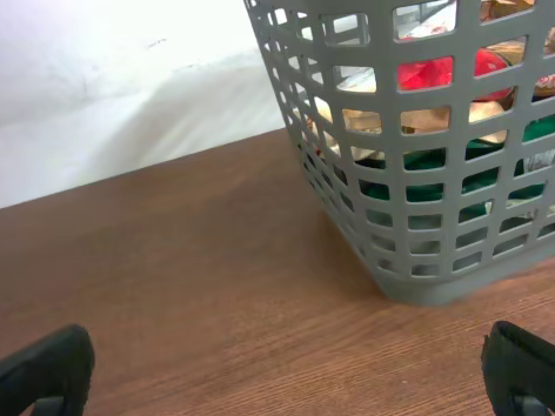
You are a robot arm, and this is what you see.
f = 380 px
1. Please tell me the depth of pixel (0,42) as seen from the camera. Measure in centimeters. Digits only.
50.3
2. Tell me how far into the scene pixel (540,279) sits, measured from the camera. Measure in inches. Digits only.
11.0
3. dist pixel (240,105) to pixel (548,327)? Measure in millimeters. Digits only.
482
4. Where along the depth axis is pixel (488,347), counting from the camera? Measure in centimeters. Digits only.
9.3
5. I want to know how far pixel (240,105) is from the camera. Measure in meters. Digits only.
0.590
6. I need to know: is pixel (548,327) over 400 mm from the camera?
No.
